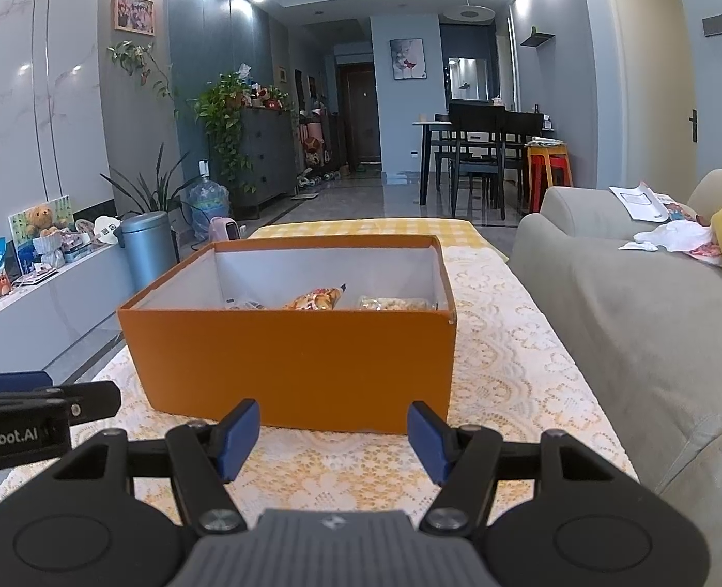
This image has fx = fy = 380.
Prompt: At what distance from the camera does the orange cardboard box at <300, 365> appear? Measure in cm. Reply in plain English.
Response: In this image, the depth of the orange cardboard box at <300, 365> is roughly 29.4 cm.

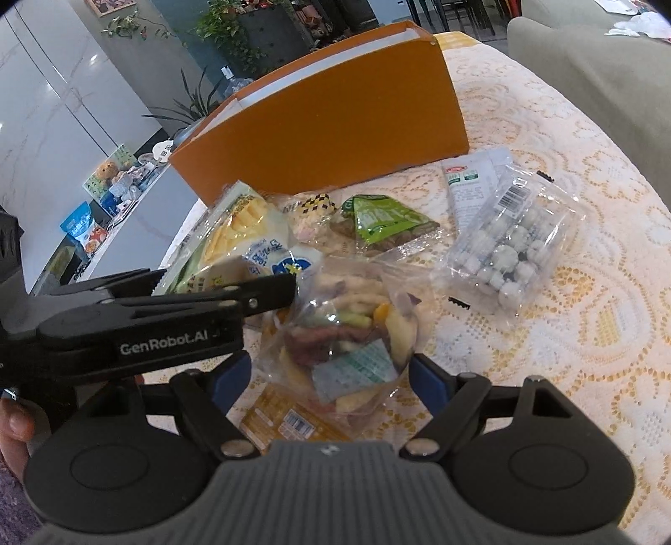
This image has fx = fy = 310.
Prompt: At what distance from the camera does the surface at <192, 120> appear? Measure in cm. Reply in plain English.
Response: In this image, the depth of the surface at <192, 120> is roughly 180.8 cm.

